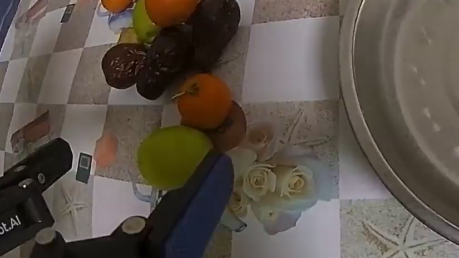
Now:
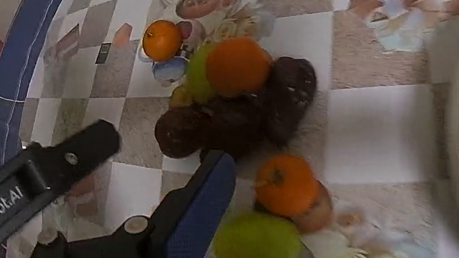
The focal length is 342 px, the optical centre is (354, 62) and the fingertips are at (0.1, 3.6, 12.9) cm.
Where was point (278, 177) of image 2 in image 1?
[195, 89]
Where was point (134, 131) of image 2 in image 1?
[87, 75]
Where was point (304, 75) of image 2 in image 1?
[228, 8]
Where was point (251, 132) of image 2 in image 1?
[179, 58]
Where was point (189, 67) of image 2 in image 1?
[135, 10]
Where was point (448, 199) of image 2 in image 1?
[346, 116]
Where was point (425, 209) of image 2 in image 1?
[326, 125]
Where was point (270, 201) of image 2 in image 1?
[187, 111]
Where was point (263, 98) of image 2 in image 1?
[191, 27]
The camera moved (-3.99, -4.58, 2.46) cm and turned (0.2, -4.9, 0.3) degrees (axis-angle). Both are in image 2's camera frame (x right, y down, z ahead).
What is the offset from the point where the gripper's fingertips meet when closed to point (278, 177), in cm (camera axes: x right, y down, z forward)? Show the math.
Same point in image 1: (195, 89)
Lens distortion: noticeable, but triangulation still works here
Corrected for the turn = (195, 89) rotated by (-0.2, 4.9, -0.3) degrees = (229, 90)
Shift in y = 90 - 177 = -87 px
Pixels from centre = 90 - 62 = 28 px
Depth = (focal length * move down - pixels from centre * move ahead) / shift = (342 * (-4.58) - 28 * 2.46) / (-87) = (-1566.36 - 68.88) / (-87) = -1635.24 / (-87) = 18.8 cm
Right of the camera ≈ -4.4 cm
Down from the camera ≈ 6.7 cm
Offset = (right, down, depth) - fingertips = (-4.4, 6.7, 18.8) - (0.1, 3.6, 12.9) = (-4.5, 3.1, 5.9) cm
Is that point where the fingertips would close? no
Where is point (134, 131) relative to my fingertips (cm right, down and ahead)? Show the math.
Same point in image 1: (87, 75)
Lens distortion: too large to triangulate
Depth ≈ 25.1 cm
Right of the camera ≈ -19.3 cm
Down from the camera ≈ 6.0 cm
Offset = (right, down, depth) - fingertips = (-19.3, 6.0, 25.1) - (0.1, 3.6, 12.9) = (-19.4, 2.4, 12.2) cm
Is that point where the fingertips would close? no
